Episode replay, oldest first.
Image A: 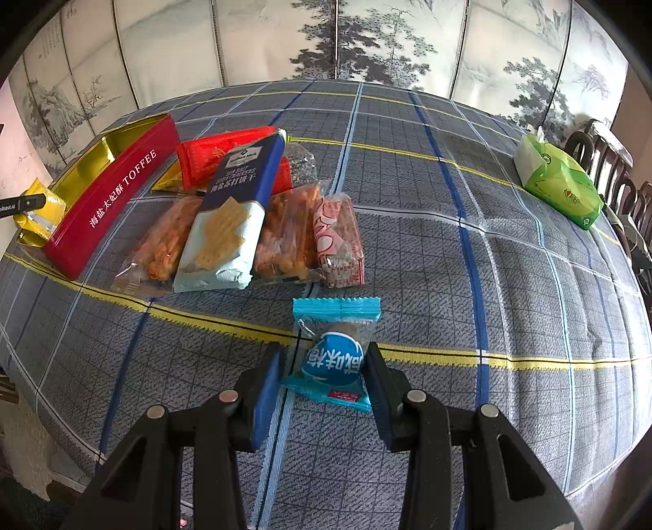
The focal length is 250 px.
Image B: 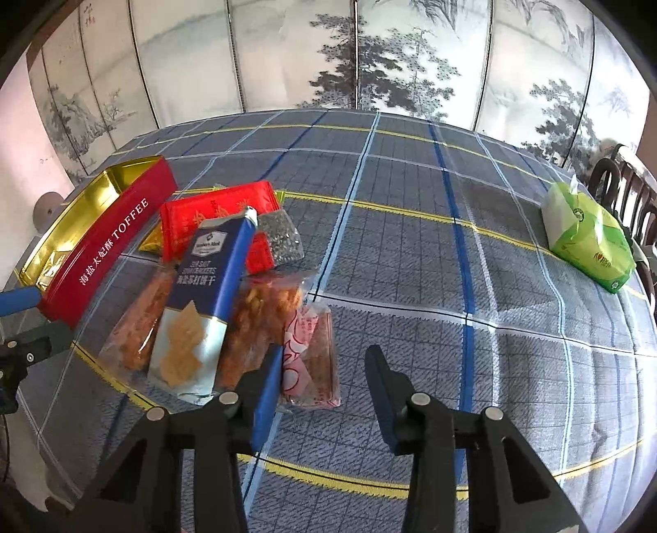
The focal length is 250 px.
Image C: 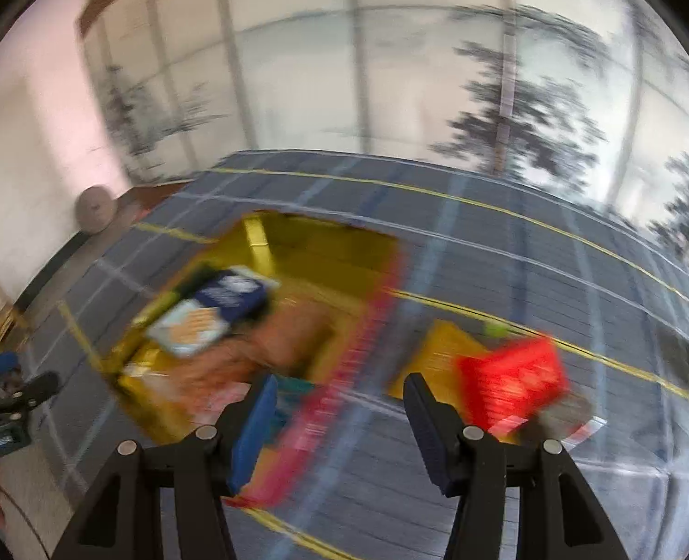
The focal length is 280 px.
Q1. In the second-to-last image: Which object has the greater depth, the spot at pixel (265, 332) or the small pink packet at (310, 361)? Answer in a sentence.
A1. Between the spot at pixel (265, 332) and the small pink packet at (310, 361), the one lying at greater depth is the spot at pixel (265, 332).

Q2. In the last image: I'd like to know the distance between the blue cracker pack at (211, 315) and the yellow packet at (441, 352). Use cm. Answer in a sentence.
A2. The real-world distance between the blue cracker pack at (211, 315) and the yellow packet at (441, 352) is approximately 19.1 centimeters.

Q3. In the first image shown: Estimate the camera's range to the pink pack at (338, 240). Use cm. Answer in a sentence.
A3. Relative to the camera, the pink pack at (338, 240) sits at a depth of 12.7 centimeters.

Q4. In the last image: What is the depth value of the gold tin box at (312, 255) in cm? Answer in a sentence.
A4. The range from the camera to the gold tin box at (312, 255) is 31.0 centimeters.

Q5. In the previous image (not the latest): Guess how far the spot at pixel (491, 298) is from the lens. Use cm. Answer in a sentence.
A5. Relative to the camera, the spot at pixel (491, 298) sits at a depth of 15.8 centimeters.

